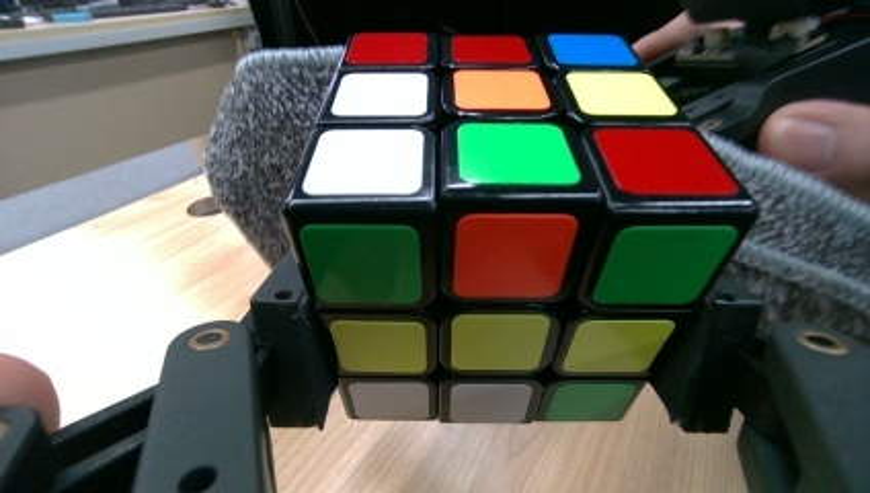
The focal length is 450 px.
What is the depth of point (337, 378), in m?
0.093
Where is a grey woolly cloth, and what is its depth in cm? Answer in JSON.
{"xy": [801, 259], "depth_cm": 11.1}
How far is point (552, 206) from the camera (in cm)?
6.1
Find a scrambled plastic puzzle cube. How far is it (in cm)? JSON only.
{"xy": [520, 214], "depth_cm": 6.2}
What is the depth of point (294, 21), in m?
1.390
